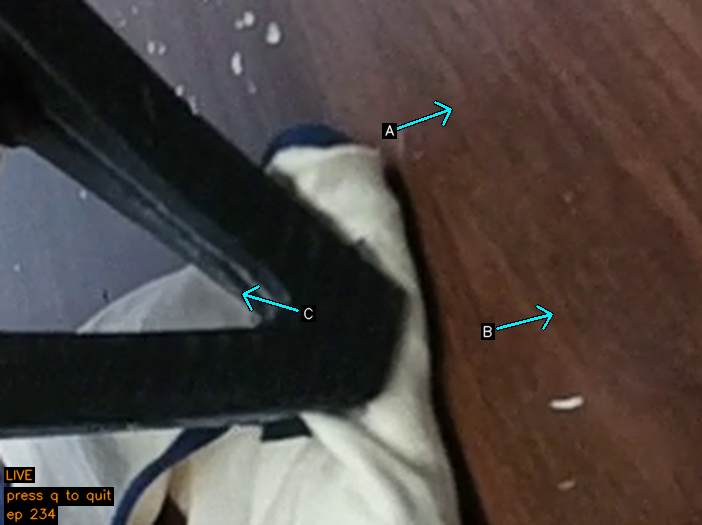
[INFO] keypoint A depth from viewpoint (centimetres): 11.0
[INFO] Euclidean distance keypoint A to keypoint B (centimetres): 3.1
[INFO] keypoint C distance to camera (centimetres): 10.2
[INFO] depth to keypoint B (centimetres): 9.7
